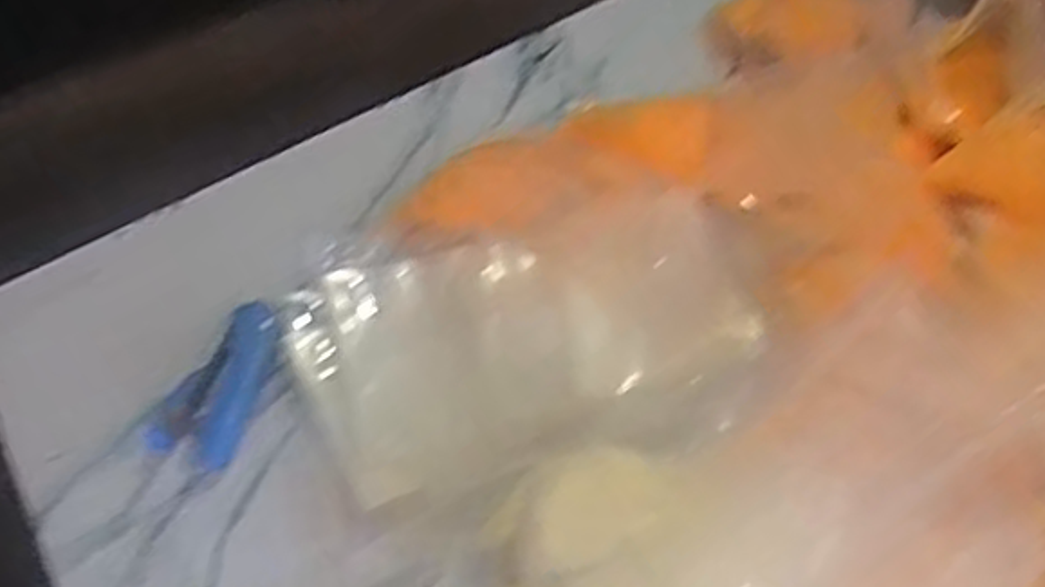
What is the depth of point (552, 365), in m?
0.688
